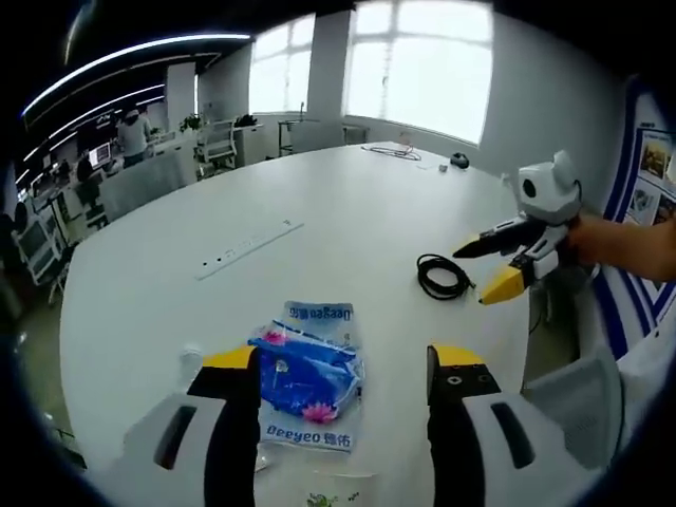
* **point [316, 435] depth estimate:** 17 centimeters.
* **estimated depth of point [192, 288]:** 34 centimeters.
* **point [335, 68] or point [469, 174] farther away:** Point [335, 68].
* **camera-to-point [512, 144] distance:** 148 centimeters.
